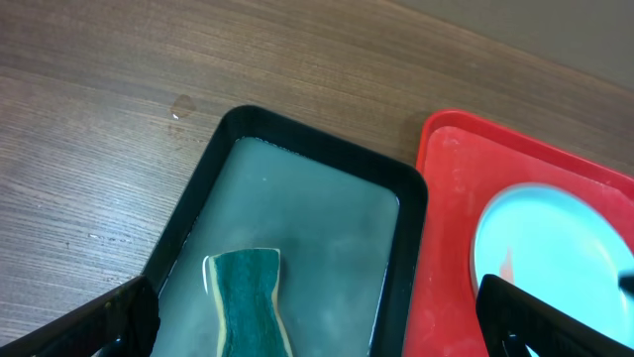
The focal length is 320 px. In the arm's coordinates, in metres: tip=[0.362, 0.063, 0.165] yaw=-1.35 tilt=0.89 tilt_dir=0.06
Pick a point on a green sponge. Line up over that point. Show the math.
Green sponge: at (248, 303)
Where the gripper would land: (274, 309)
Gap right in the image ≈ -0.019 m
Gap up in the image ≈ 0.003 m
Image right, in the arm's axes = (cos(yaw), sin(yaw)) = (cos(-1.35), sin(-1.35)) = (0.219, -0.976)
Image up, in the arm's axes = (-sin(yaw), cos(yaw)) = (0.976, 0.219)
Move = gap right * image right + gap up * image up = -0.019 * (0.219, -0.976) + 0.003 * (0.976, 0.219) = (-0.001, 0.019) m
New position = tip + move = (0.362, 0.063) + (-0.001, 0.019) = (0.361, 0.082) m
Length of the move = sqrt((-0.001)^2 + 0.019^2) = 0.019 m
Lined up before moving (within 0.02 m)? 0.019 < 0.02, so yes
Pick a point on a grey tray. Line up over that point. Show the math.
Grey tray: at (317, 207)
Where the gripper would land: (274, 309)
Gap right in the image ≈ 0.035 m
Gap up in the image ≈ 0.088 m
Image right, in the arm's axes = (cos(yaw), sin(yaw)) = (cos(-1.35), sin(-1.35)) = (0.219, -0.976)
Image up, in the arm's axes = (-sin(yaw), cos(yaw)) = (0.976, 0.219)
Move = gap right * image right + gap up * image up = 0.035 * (0.219, -0.976) + 0.088 * (0.976, 0.219) = (0.094, -0.015) m
New position = tip + move = (0.362, 0.063) + (0.094, -0.015) = (0.456, 0.048) m
Length of the move = sqrt(0.094^2 + (-0.015)^2) = 0.095 m
Lined up before moving (within 0.02 m)? 0.095 >= 0.02, so no
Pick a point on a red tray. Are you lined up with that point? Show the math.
Red tray: at (451, 218)
Where the gripper would land: (274, 309)
Gap right in the image ≈ 0.171 m
Gap up in the image ≈ 0.087 m
Image right, in the arm's axes = (cos(yaw), sin(yaw)) = (cos(-1.35), sin(-1.35)) = (0.219, -0.976)
Image up, in the arm's axes = (-sin(yaw), cos(yaw)) = (0.976, 0.219)
Move = gap right * image right + gap up * image up = 0.171 * (0.219, -0.976) + 0.087 * (0.976, 0.219) = (0.122, -0.148) m
New position = tip + move = (0.362, 0.063) + (0.122, -0.148) = (0.484, -0.085) m
Length of the move = sqrt(0.122^2 + (-0.148)^2) = 0.192 m
Lined up (within 0.02 m)? 0.192 >= 0.02, so no
